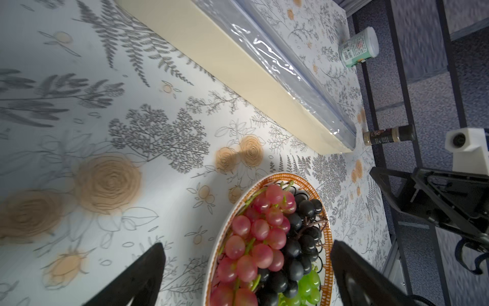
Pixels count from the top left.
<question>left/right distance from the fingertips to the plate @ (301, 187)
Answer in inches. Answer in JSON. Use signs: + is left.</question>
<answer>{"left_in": -2.8}</answer>
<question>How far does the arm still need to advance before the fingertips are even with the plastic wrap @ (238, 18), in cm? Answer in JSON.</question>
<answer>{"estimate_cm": 12.2}</answer>
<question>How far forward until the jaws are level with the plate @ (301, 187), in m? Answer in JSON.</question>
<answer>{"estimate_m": 0.121}</answer>
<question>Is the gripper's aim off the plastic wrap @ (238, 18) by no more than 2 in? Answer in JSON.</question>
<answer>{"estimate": false}</answer>
